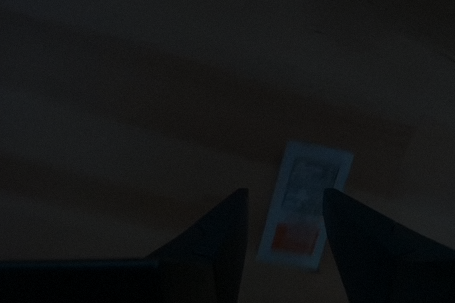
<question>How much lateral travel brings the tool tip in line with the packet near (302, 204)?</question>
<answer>0.9 cm right</answer>
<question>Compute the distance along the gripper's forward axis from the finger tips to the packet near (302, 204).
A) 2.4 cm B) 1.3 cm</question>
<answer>A)</answer>
